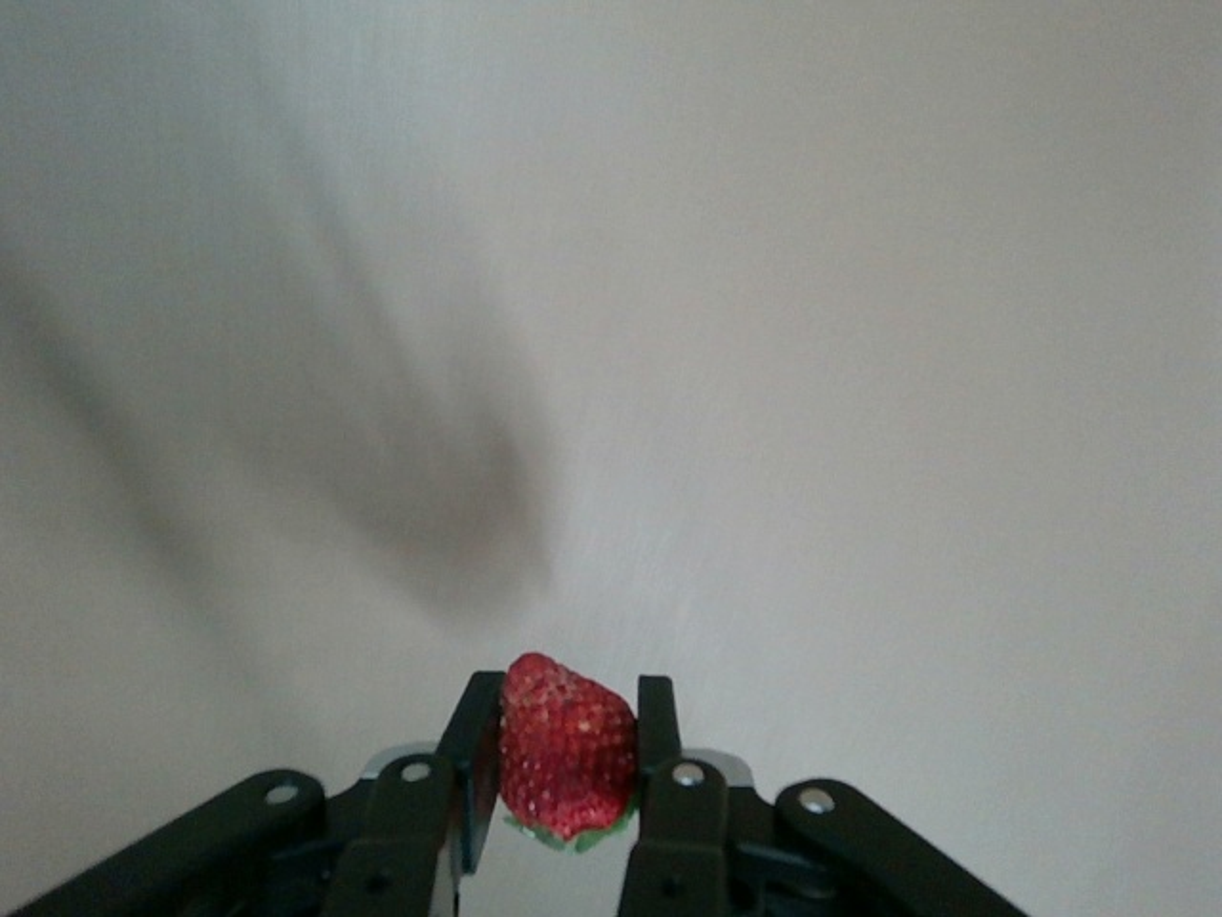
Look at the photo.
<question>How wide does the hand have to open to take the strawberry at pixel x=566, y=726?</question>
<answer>approximately 0.025 metres</answer>
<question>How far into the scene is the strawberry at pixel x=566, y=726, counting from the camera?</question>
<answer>approximately 0.129 metres</answer>
